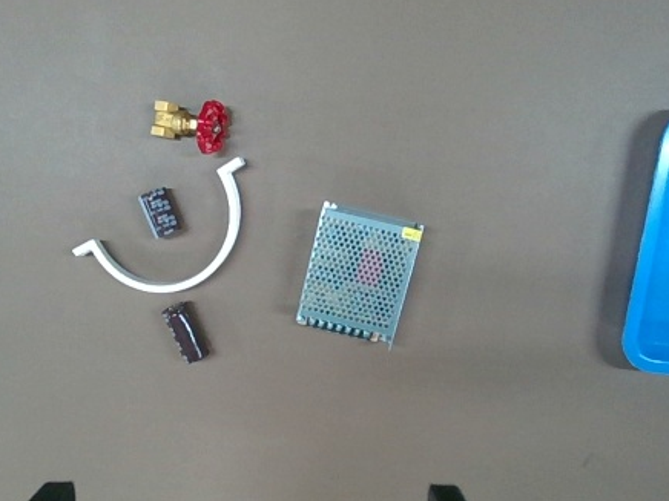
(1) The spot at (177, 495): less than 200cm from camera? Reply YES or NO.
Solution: YES
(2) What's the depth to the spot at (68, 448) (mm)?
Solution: 637mm
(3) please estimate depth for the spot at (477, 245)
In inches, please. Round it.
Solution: 25in
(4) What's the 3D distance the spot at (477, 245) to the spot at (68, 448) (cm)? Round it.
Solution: 50cm
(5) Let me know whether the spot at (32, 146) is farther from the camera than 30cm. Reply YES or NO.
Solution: YES
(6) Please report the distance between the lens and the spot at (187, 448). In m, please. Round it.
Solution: 0.64m
